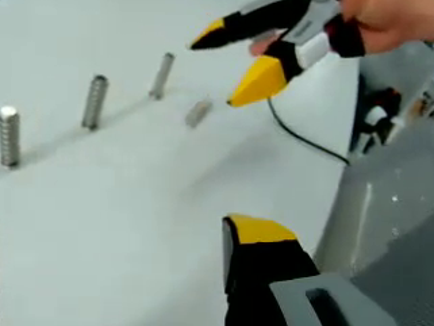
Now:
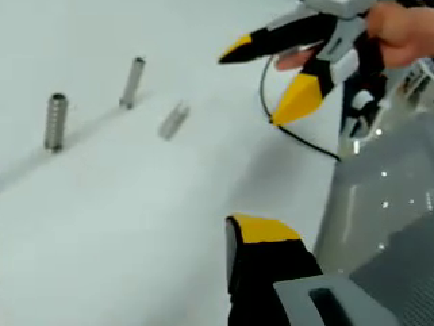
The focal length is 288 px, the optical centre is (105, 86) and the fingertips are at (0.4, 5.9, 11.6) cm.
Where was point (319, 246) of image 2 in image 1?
[323, 246]
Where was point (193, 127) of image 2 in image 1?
[215, 120]
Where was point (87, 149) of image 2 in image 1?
[119, 132]
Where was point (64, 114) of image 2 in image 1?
[104, 94]
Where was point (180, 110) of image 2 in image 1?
[204, 103]
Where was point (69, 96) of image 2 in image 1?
[109, 79]
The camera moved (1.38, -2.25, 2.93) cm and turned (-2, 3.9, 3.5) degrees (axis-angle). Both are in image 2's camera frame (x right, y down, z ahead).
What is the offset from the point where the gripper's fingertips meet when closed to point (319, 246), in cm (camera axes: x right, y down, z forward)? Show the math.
In image 1: (323, 246)
Lens distortion: too large to triangulate
Depth by eye: about 19.9 cm
Right of the camera: about 22.1 cm
Down from the camera: about 16.5 cm
From the fingertips = (right, down, depth) - fingertips = (22.1, 16.5, 19.9) - (0.4, 5.9, 11.6) = (21.7, 10.6, 8.3) cm
Between the fingers? no
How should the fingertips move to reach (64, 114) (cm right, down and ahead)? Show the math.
In image 1: (104, 94)
Lens distortion: small
Without the rotation = (104, 94) rotated by (2, -3.9, -3.5) degrees = (85, 85)
Disparity in y = 85 - 114 = -29 px
Pixels from centre = 85 - 86 = -1 px
Depth = (focal length * move down - pixels from centre * move ahead) / disparity = (288 * (-2.25) - (-1) * 2.93) / (-29) = (-648 - (-2.93)) / (-29) = -645.07 / (-29) = 22.2 cm
Right of the camera = (x - centre x) * depth / focal length = (64 - 105) * 22.2 / 288 = -3.2 cm
Down from the camera = (y - centre y) * depth / focal length = (114 - 86) * 22.2 / 288 = 2.2 cm
From the fingertips = (right, down, depth) - fingertips = (-3.2, 2.2, 22.2) - (0.4, 5.9, 11.6) = (-3.6, -3.7, 10.6) cm
Between the fingers? no
